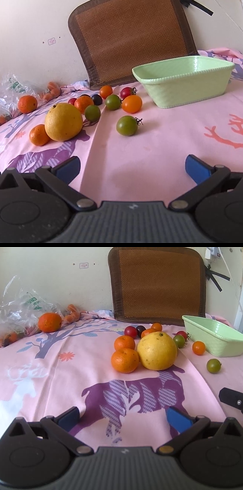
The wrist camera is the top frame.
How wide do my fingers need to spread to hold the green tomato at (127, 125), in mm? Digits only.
28
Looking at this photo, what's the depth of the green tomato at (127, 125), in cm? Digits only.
20.2
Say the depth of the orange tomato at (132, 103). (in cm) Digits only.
25.6
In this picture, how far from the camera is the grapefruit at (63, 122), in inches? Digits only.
8.6
